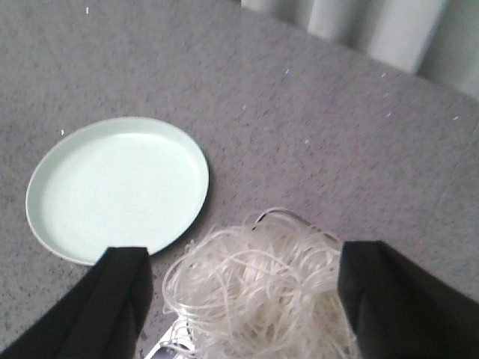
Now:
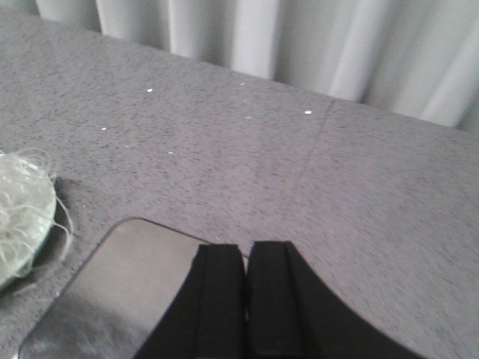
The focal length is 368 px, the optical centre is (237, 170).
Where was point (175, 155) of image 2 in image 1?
[312, 145]
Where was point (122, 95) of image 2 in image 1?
[261, 73]
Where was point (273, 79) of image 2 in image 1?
[417, 73]
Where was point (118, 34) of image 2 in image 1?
[256, 6]
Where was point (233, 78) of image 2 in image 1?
[373, 67]
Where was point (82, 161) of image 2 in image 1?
[225, 137]
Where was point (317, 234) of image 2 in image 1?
[457, 256]
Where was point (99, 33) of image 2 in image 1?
[238, 3]
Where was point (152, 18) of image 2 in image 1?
out of view
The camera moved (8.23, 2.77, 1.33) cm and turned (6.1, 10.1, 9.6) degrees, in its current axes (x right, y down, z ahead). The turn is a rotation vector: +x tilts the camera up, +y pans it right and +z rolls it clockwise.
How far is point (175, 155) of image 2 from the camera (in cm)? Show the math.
Same point in image 1: (312, 145)
Lens distortion: small
Corrected for the turn = (312, 145) rotated by (-6.1, -10.1, -9.6) degrees = (244, 178)
Parallax in x = 244 - 175 = 69 px
Pixels from centre = 244 - 237 = 7 px
Depth = (focal length × move right - pixels from centre × move ahead) / parallax = (368 × 8.23 - 7 × 1.33) / 69 = (3028.64 - 9.31) / 69 = 3019.33 / 69 = 43.8 cm
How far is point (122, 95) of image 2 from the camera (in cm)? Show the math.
Same point in image 1: (261, 73)
Lens distortion: small
Corrected for the turn = (261, 73) rotated by (-6.1, -10.1, -9.6) degrees = (183, 116)
Parallax in x = 183 - 122 = 61 px
Pixels from centre = 183 - 237 = -54 px
Depth = (focal length × move right - pixels from centre × move ahead) / parallax = (368 × 8.23 - (-54) × 1.33) / 61 = (3028.64 - (-71.82)) / 61 = 3100.46 / 61 = 50.8 cm
